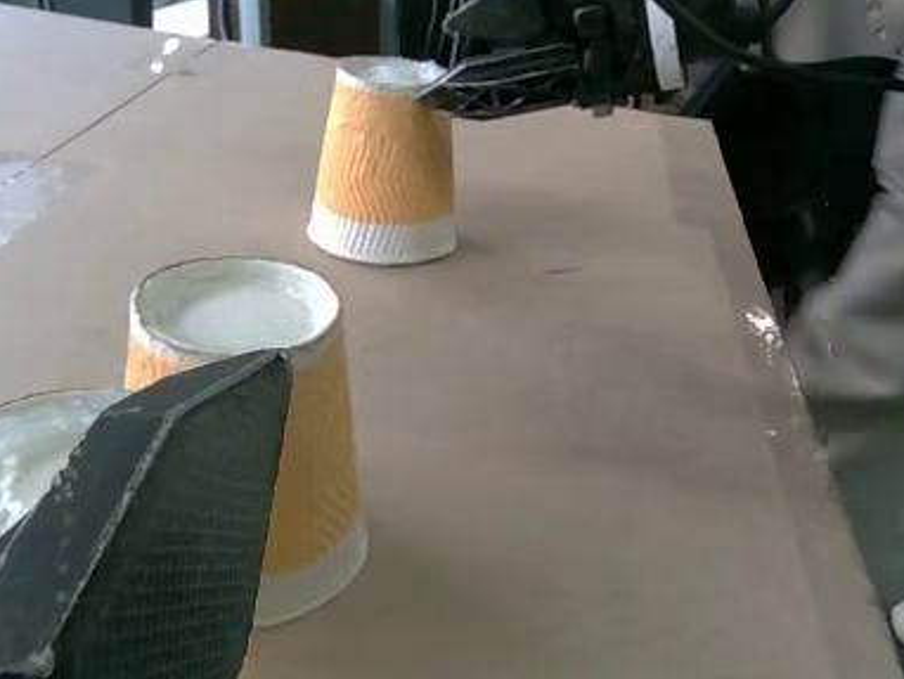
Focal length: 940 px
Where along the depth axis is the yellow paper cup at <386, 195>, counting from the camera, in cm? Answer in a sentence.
The distance from the camera to the yellow paper cup at <386, 195> is 43.2 cm.
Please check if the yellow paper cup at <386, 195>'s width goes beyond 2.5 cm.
Yes
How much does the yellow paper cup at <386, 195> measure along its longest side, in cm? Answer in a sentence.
The maximum extent of the yellow paper cup at <386, 195> is roughly 9.6 cm.
